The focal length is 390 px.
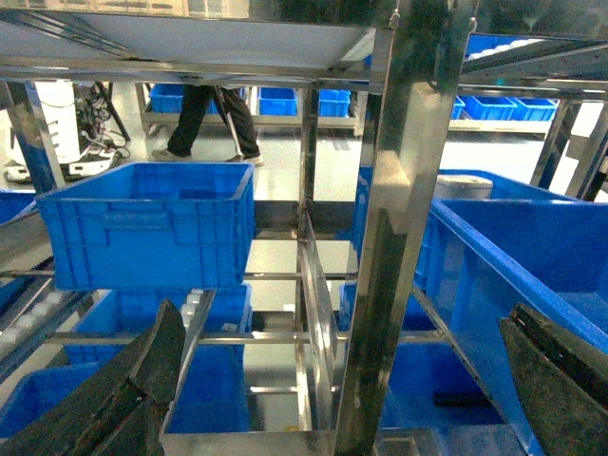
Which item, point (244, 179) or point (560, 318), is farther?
point (244, 179)

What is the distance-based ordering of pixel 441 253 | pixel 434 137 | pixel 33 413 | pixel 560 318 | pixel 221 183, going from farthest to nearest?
pixel 221 183 → pixel 33 413 → pixel 441 253 → pixel 560 318 → pixel 434 137

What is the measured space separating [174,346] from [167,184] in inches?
39.37

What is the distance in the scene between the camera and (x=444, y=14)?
6.96 inches

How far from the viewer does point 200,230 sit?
2.085 feet

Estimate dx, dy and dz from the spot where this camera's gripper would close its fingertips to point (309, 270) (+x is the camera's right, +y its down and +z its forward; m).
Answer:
(-0.015, 0.048, 0.711)

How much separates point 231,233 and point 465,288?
37.4 centimetres

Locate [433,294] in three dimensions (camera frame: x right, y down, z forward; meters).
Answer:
(0.195, 0.094, 0.624)

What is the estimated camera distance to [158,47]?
32.5 centimetres

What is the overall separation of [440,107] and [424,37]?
36mm

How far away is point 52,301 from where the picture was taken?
2.065 feet

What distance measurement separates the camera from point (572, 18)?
180 mm

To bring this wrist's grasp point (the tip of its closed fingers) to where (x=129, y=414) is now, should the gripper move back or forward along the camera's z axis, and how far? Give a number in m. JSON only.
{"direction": "back", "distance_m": 0.022}

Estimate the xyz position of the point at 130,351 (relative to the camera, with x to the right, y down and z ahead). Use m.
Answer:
(-0.039, 0.025, 0.083)

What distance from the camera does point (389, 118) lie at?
204mm

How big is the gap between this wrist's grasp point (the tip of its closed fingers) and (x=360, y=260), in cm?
15.6

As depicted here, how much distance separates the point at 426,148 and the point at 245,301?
0.897m

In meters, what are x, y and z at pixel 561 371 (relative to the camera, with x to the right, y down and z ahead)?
(0.050, 0.027, 0.077)

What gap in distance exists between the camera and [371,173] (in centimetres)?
22.5

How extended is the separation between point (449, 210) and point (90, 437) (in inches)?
22.41

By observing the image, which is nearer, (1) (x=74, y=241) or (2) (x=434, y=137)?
(2) (x=434, y=137)

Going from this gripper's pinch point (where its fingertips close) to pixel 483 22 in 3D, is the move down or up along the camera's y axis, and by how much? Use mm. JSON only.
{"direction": "up", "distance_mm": 123}

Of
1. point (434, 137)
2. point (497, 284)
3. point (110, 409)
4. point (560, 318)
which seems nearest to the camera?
point (110, 409)

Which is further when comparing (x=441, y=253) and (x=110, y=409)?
(x=441, y=253)

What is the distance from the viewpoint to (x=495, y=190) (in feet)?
3.299

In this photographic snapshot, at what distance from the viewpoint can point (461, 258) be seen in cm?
52.6

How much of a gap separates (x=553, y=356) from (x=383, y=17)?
16.0 cm
